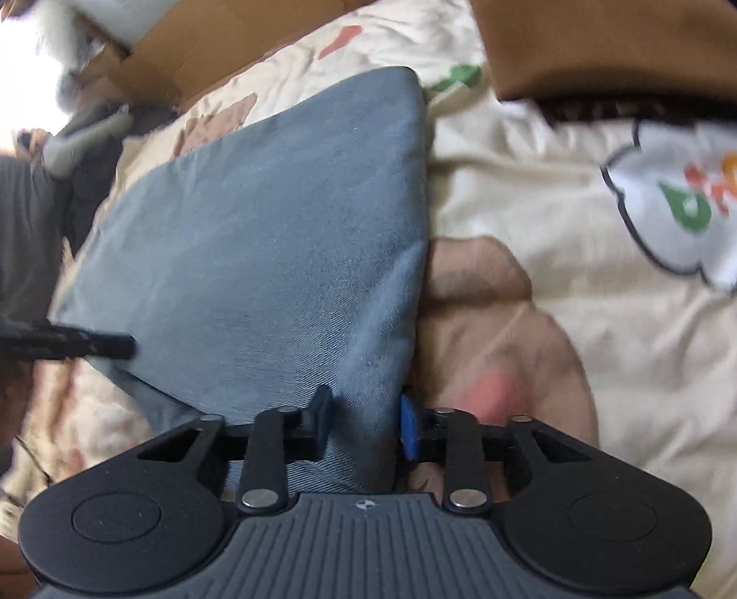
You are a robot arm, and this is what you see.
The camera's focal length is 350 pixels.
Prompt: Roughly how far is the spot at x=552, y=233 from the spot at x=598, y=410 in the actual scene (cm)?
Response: 8.3 cm

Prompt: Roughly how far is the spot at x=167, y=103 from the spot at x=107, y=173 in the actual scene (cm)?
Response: 29.7 cm

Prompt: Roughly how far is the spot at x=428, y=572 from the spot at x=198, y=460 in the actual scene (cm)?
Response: 5.2 cm

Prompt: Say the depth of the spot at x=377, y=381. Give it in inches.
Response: 5.1 in

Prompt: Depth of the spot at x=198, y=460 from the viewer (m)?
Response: 0.065 m

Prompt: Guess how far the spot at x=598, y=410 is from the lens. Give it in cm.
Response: 11.9 cm

